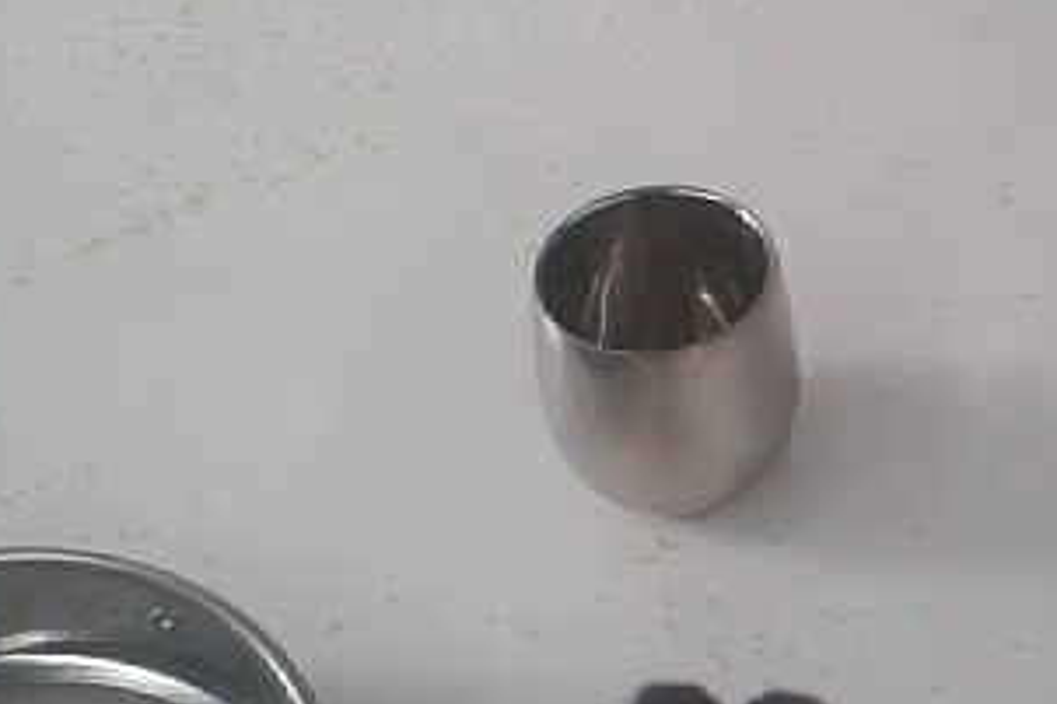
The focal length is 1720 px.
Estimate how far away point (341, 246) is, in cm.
60.0
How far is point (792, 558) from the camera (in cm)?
48.9
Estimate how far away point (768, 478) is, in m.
0.51
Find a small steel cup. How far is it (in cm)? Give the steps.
Pixel: (659, 302)
Endpoints: (640, 189), (691, 514)
Size in pixels = √((691 - 640)² + (514 - 189)²) = 329 px
Actual size ≈ 9.4 cm
Distance from the camera = focal length × actual size / size in pixels = 1720 × 9.4 / 329 = 49.1 cm
